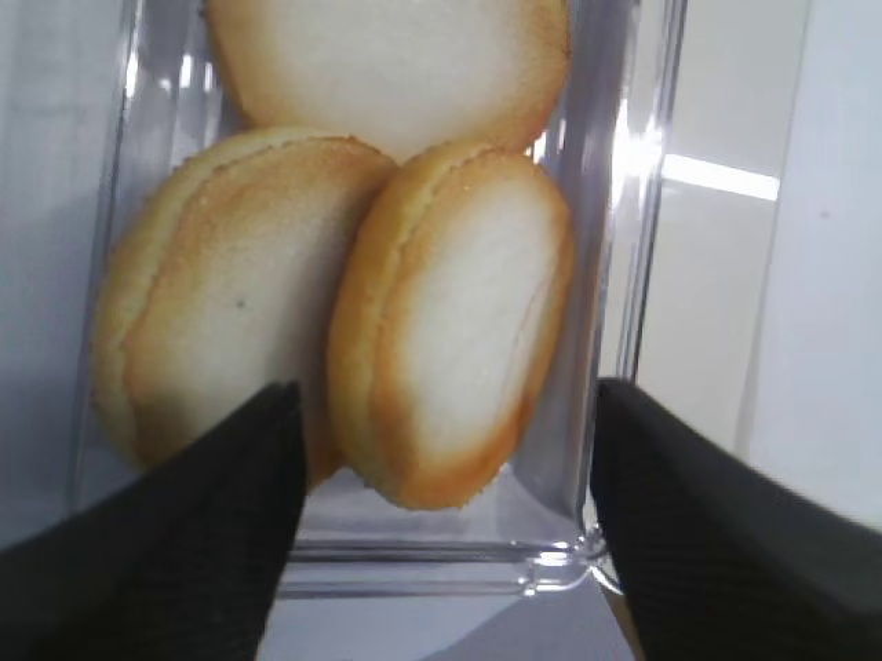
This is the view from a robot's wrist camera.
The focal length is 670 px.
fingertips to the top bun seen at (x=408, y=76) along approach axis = 86 millimeters.
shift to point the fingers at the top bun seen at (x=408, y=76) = 9 millimeters left, 60 millimeters up.
